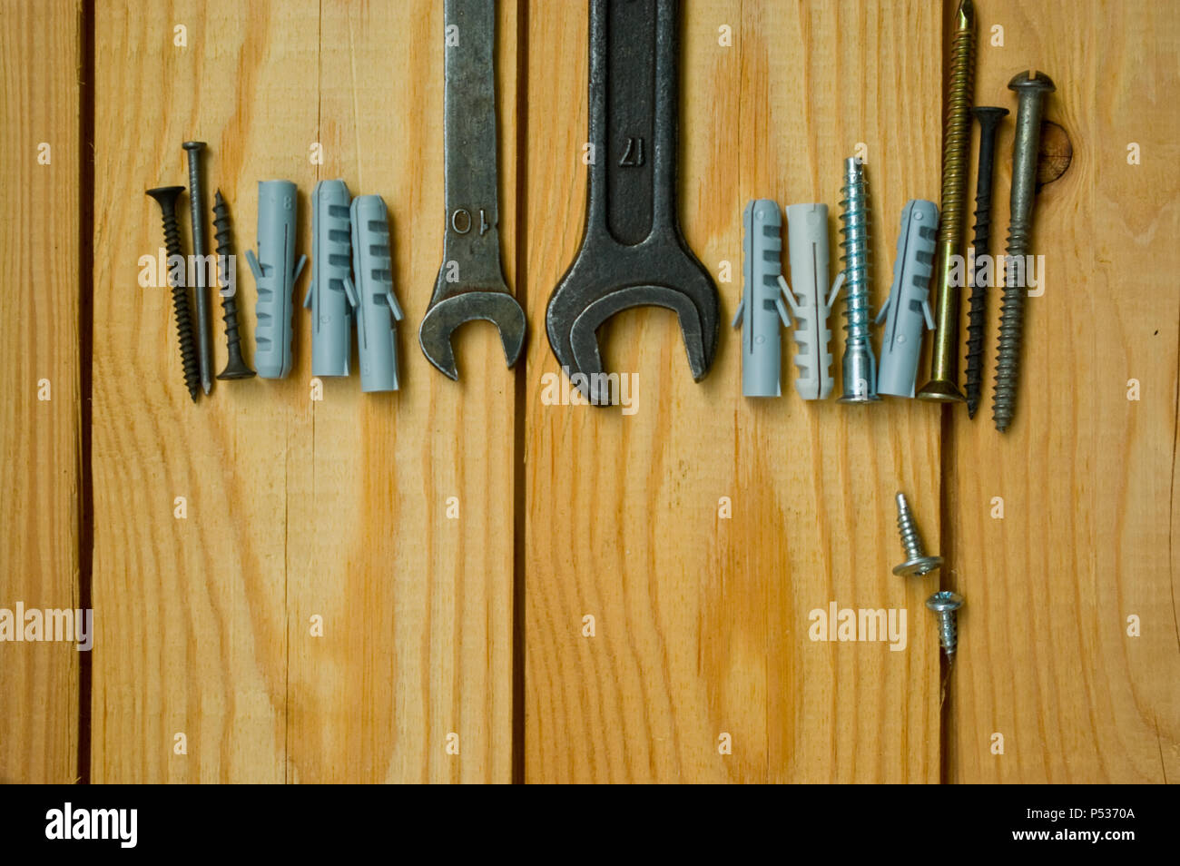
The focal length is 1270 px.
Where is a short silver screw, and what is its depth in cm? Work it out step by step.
Location: (856, 290)
Edges: (853, 157), (860, 402)
Apparent size = √((860 − 853)² + (402 − 157)²) = 245 px
Actual size ≈ 5.0 cm
Depth = focal length × actual size / apparent size = 1270 × 5.0 / 245 = 25.9 cm
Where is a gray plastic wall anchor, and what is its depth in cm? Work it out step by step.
Location: (908, 300)
Edges: (893, 394), (921, 201)
Apparent size = √((921 − 893)² + (394 − 201)²) = 195 px
Actual size ≈ 4.0 cm
Depth = focal length × actual size / apparent size = 1270 × 4.0 / 195 = 26.1 cm
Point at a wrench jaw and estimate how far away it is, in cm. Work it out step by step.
Location: (610, 302)
Edges: (549, 339), (718, 306)
Apparent size = √((718 − 549)² + (339 − 306)²) = 172 px
Actual size ≈ 3.6 cm
Depth = focal length × actual size / apparent size = 1270 × 3.6 / 172 = 26.6 cm
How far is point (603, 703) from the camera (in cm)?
26.9
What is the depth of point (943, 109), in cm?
26.5
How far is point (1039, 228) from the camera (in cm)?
26.6
